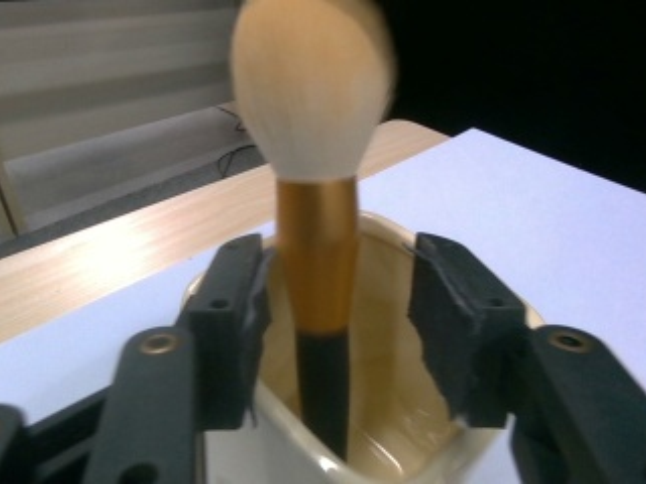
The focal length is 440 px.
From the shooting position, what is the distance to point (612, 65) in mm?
706

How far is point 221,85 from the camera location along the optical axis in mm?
1554

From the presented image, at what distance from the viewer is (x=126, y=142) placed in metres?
1.463

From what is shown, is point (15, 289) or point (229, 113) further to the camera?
point (229, 113)

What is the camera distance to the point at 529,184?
0.435 metres

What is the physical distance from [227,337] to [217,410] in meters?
0.013

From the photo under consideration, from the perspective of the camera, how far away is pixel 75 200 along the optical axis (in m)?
1.399

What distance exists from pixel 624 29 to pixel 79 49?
47.59 inches

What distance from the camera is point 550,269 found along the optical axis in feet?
1.081

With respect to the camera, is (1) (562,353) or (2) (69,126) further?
(2) (69,126)

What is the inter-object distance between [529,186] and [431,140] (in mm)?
140

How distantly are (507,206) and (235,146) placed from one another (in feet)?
5.308

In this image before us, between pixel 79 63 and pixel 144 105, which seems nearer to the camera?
pixel 79 63

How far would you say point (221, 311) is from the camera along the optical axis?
7.5 cm

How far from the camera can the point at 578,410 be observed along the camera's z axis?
5.6 cm

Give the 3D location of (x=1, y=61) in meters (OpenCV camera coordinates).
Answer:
(-0.780, -0.438, 1.009)

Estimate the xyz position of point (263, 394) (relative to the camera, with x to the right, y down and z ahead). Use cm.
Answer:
(-1.1, 2.7, 7.7)
